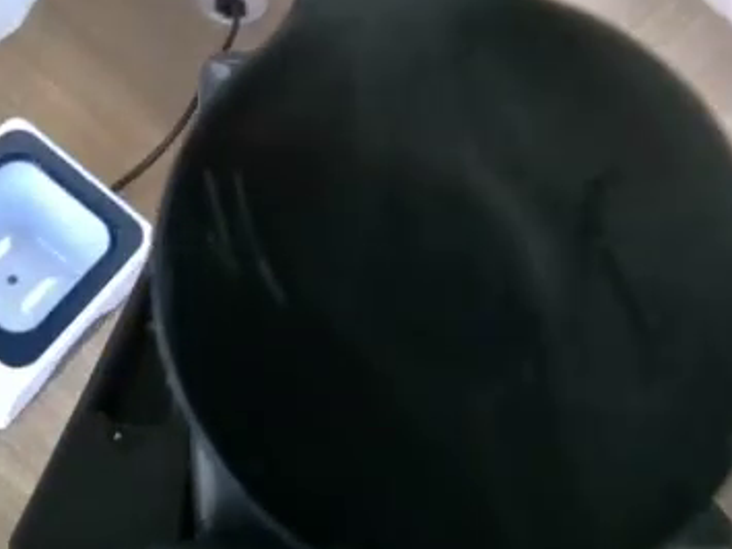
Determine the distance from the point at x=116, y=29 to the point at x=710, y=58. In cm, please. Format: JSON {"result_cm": 37.7}
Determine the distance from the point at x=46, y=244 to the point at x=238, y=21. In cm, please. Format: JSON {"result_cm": 25.7}
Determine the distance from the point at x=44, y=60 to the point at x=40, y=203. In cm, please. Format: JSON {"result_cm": 14.8}
